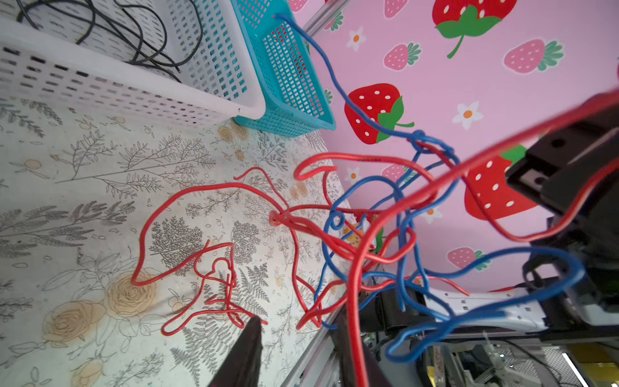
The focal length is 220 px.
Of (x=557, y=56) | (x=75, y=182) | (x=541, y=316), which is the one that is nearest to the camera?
(x=75, y=182)

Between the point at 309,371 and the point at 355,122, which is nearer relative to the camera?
the point at 309,371

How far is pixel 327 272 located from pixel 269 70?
1.614 ft

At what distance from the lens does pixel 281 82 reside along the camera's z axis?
0.56m

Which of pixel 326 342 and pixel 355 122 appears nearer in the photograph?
pixel 326 342

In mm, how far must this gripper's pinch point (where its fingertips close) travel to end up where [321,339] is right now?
337

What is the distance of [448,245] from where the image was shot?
633 millimetres

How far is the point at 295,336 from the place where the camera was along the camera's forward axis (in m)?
0.34

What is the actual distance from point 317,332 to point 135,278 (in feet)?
0.96

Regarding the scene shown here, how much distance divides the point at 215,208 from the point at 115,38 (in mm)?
224

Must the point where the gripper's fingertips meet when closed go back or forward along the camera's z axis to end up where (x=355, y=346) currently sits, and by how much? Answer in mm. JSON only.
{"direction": "back", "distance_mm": 21}

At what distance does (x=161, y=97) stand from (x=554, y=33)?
771 mm

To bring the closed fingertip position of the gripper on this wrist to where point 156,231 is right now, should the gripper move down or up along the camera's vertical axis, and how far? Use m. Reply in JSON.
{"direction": "up", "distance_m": 0.023}

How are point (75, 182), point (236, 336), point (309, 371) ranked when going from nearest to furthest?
point (75, 182)
point (236, 336)
point (309, 371)

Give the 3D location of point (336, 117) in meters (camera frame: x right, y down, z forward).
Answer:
(0.125, -0.278, 0.749)

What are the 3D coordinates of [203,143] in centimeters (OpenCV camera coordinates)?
(-14.4, -8.2, 32.1)

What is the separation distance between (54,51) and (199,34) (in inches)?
9.65

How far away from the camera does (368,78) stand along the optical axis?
2.224 feet

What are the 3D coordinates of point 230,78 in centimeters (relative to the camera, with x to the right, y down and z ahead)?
(-9.8, -16.2, 30.1)

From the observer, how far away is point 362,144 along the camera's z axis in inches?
28.25

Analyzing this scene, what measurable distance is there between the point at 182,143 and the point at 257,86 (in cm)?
12.4

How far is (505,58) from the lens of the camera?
0.51 m

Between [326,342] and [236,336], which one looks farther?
[326,342]

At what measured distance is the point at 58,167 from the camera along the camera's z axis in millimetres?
189

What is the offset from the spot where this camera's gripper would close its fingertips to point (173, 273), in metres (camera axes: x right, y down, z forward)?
(-0.135, 0.019, 0.138)

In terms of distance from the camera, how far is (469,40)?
54.2 cm

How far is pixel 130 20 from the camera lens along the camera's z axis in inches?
11.28
